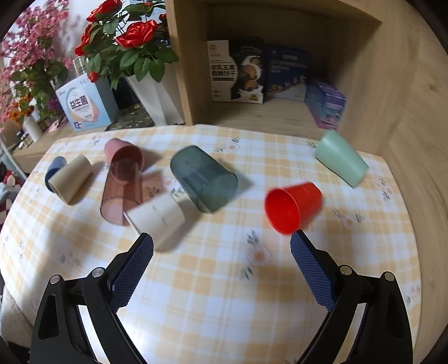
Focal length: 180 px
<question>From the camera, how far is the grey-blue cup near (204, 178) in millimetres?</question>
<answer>230 mm</answer>
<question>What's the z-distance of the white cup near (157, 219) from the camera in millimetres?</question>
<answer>206 mm</answer>
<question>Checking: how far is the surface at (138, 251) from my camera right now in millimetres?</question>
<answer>86 mm</answer>
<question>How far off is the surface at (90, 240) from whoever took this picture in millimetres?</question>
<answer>233 mm</answer>
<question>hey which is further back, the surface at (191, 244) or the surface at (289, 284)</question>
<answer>the surface at (191, 244)</answer>
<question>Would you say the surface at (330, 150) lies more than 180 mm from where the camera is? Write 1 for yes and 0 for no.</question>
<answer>1</answer>
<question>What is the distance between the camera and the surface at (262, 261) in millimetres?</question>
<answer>214 mm</answer>
